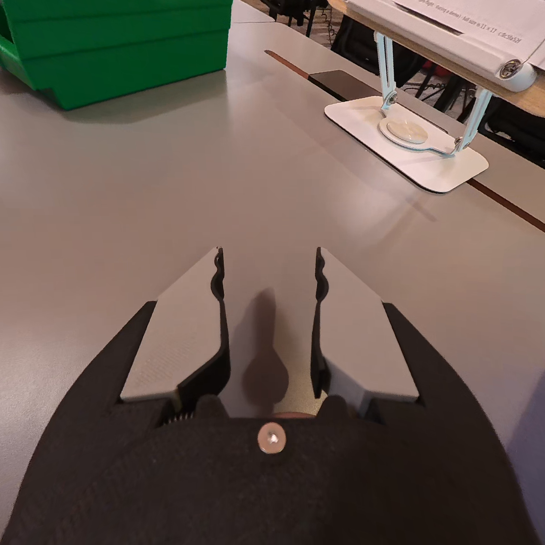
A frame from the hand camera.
Say whether the spot at pixel (74, 125) sits closer to the lens than the spot at pixel (272, 363) does.
(a) Yes
(b) No
(b)
How far is the spot at pixel (543, 80) from where the picture was taken?
(a) 9.2 cm
(b) 19.3 cm
(c) 2.1 cm
(d) 4.4 cm
(b)
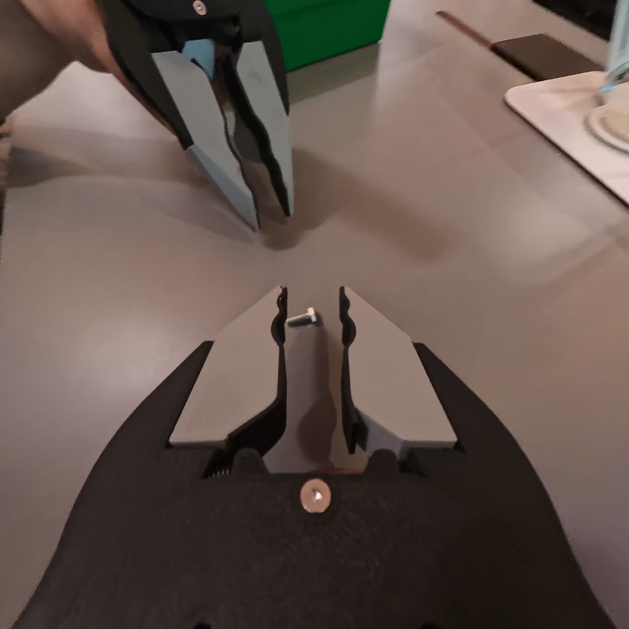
Say whether the spot at pixel (171, 31) sits closer to the lens than the spot at pixel (563, 14) does.
(a) No
(b) Yes
(b)
How far is the spot at pixel (591, 387) from where the picture was taken?
(a) 16.7 cm
(b) 10.7 cm
(a)
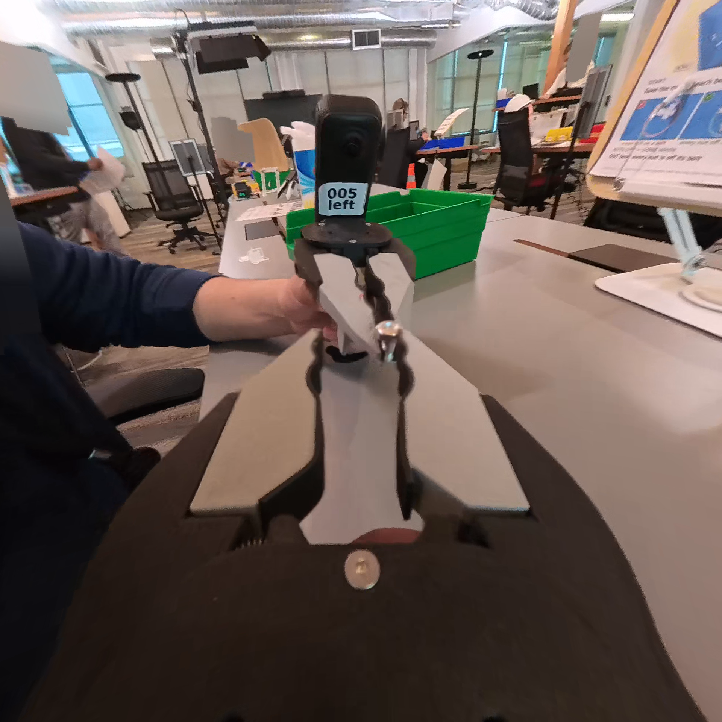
Say whether the spot at pixel (430, 678) sits closer to the lens than the spot at pixel (127, 489) does.
(a) No
(b) Yes
(b)
How far is the spot at pixel (178, 354) from where the picture was taken?
(a) 315.9 cm
(b) 63.2 cm
(c) 108.1 cm
(d) 184.8 cm
(d)
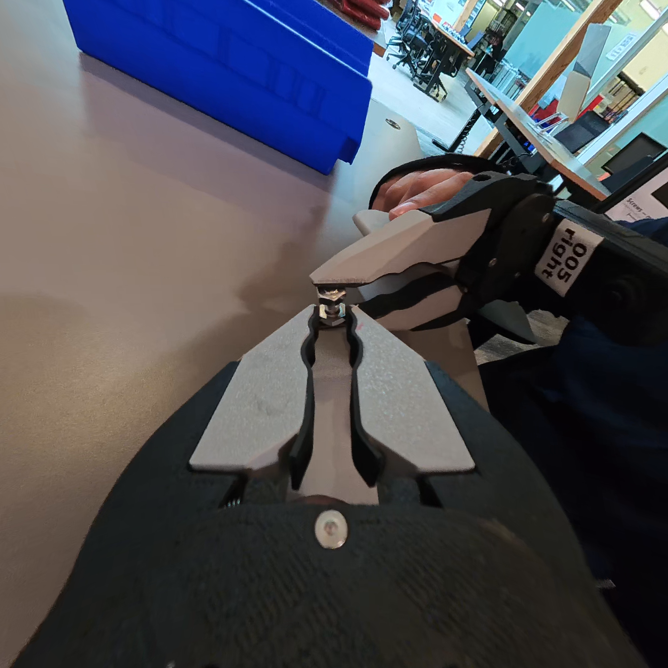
Say whether the spot at pixel (299, 93) sits closer to the lens than the spot at pixel (545, 218) does.
(a) Yes
(b) No
(b)
How far is the spot at pixel (183, 113) from where the picture was taken?
(a) 28.9 cm
(b) 16.3 cm
(a)
